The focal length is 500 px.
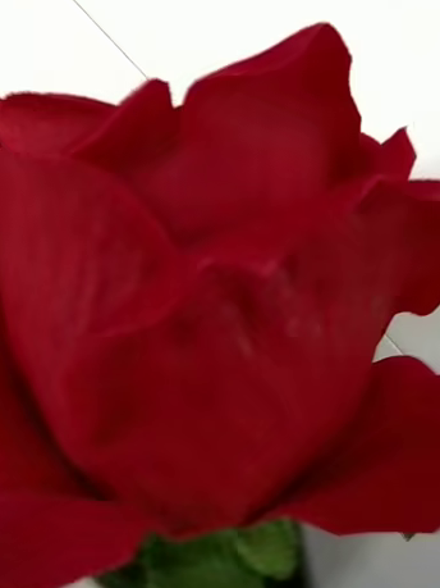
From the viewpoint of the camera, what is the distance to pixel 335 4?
11.5 centimetres

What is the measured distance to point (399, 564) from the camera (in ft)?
0.365

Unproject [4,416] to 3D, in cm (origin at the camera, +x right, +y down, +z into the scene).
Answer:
(-3.1, 1.8, 7.3)

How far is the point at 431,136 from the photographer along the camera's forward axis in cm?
11.5

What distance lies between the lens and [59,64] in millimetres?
113

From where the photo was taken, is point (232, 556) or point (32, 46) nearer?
point (232, 556)

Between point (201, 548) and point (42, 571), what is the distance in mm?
25

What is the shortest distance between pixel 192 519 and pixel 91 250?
41 millimetres

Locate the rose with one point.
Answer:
(191, 318)

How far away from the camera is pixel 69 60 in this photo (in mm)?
113

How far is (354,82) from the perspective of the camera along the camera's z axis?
0.376 feet

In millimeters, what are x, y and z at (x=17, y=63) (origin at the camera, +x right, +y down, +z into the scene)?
(-48, -54, 113)

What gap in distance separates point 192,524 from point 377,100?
9.7 cm

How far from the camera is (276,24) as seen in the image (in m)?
0.115

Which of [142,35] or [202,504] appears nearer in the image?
[202,504]

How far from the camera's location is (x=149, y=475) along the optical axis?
0.070 metres

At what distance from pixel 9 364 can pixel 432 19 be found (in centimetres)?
12.0
